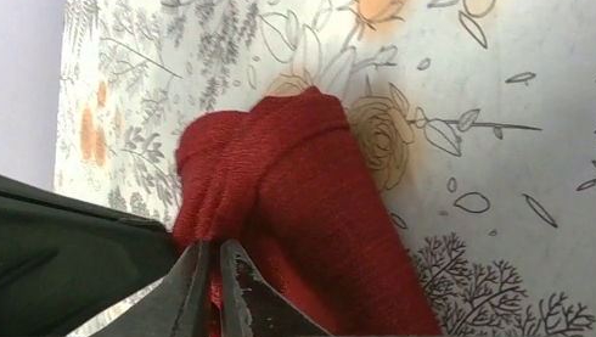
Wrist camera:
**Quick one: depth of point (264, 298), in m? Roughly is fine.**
I'd estimate 0.10m.

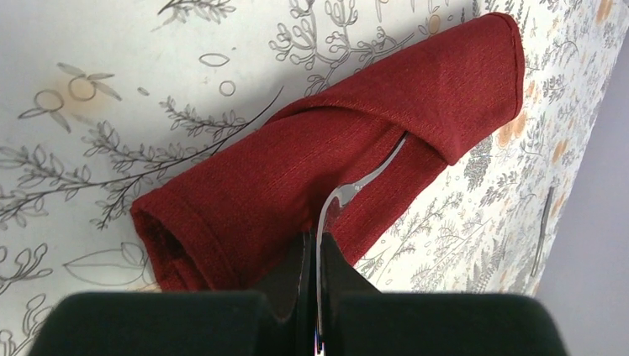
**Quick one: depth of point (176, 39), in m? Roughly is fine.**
I'd estimate 0.12m.

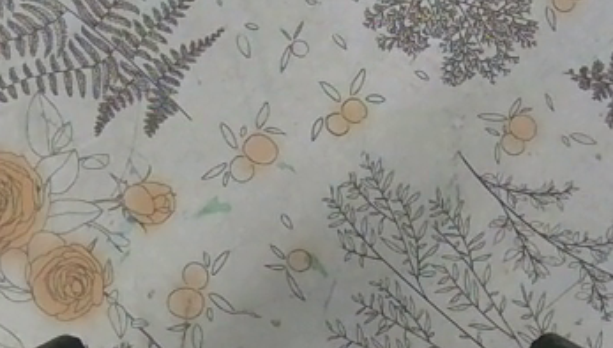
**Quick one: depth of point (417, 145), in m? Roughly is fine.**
I'd estimate 0.28m.

